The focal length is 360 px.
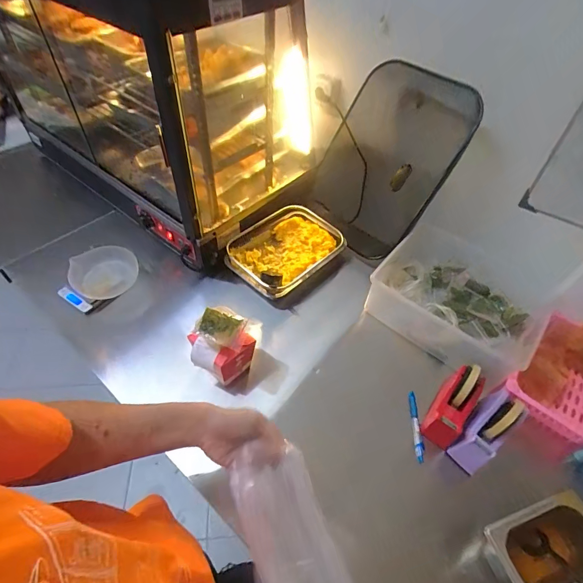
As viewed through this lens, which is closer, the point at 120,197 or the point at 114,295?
the point at 114,295

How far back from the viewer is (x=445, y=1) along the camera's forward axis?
1.087m

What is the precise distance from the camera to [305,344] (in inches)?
36.11

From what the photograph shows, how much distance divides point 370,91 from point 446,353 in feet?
2.492

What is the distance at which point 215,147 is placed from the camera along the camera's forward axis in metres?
0.883

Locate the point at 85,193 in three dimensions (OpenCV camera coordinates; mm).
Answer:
(-641, -303, 1131)

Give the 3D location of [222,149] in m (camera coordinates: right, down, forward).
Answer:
(-0.168, -0.345, 0.888)

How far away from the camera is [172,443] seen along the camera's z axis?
463mm

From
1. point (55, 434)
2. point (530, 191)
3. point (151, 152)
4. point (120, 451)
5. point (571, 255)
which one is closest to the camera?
point (55, 434)

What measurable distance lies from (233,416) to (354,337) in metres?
0.507

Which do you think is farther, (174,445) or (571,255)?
(571,255)

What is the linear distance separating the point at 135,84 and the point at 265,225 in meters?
0.435

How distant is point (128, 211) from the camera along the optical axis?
0.989 metres

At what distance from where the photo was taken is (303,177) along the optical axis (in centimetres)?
108.7

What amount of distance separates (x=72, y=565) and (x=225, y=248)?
0.767m

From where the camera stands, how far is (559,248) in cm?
87.6

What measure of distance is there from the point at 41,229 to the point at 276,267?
2.936ft

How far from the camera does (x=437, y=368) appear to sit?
0.836 meters

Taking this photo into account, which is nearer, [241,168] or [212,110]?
[212,110]

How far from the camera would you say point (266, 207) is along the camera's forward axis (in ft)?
3.323

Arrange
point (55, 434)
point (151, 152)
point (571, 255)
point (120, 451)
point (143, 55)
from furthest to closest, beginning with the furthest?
point (151, 152), point (571, 255), point (143, 55), point (120, 451), point (55, 434)

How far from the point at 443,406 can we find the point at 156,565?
587mm

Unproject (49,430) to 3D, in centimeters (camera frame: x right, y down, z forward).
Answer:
(-24.3, 13.9, 36.5)
